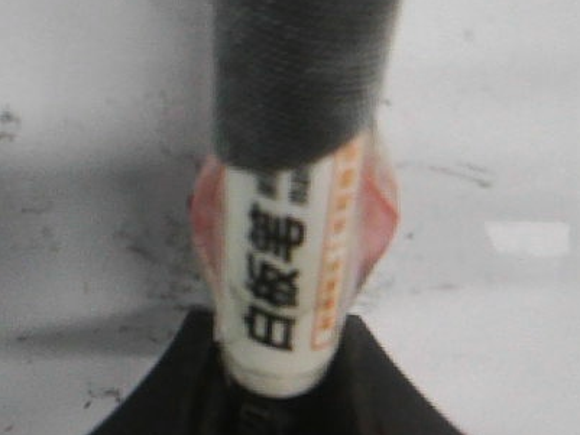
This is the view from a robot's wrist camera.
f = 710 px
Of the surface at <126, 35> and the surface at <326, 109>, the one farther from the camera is the surface at <126, 35>.
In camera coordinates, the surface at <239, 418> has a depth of 0.10 m.
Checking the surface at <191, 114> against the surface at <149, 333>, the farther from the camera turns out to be the surface at <149, 333>.
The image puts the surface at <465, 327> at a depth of 0.15 m.
